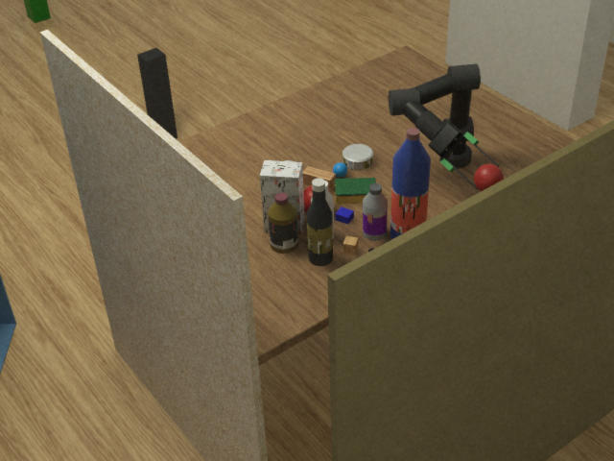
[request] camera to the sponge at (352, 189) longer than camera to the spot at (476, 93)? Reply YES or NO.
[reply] NO
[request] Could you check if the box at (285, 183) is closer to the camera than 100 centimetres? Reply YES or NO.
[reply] NO
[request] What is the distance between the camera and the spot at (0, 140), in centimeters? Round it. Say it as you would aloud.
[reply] three hundred ninety-one centimetres
